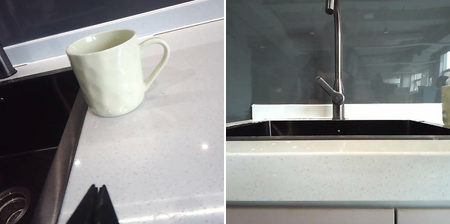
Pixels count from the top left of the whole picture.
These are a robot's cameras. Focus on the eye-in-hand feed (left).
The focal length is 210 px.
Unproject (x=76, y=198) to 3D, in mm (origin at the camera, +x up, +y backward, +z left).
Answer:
(-78, -195, 32)

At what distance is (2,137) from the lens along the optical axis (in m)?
0.566

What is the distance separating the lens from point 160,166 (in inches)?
7.85

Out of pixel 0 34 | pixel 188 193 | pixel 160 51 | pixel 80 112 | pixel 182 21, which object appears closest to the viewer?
pixel 188 193

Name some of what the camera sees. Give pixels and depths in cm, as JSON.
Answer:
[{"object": "mug", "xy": [109, 75], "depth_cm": 24.7}, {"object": "countertop", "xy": [177, 139], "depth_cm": 22.2}]

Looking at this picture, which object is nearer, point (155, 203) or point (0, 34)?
point (155, 203)

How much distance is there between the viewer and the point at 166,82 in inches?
12.91

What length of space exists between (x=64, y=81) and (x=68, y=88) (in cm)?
1.9

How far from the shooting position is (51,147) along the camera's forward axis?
58.2cm

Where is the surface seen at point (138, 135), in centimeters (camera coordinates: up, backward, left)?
(-2.7, -24.3, -3.1)

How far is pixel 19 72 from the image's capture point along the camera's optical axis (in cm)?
56.1

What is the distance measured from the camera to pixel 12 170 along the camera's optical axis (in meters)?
0.560

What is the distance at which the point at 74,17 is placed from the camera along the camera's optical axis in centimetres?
55.2

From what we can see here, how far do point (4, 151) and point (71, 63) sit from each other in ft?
1.462

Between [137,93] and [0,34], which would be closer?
[137,93]

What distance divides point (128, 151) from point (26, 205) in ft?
1.146

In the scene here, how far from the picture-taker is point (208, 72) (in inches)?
12.67

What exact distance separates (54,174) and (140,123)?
113mm
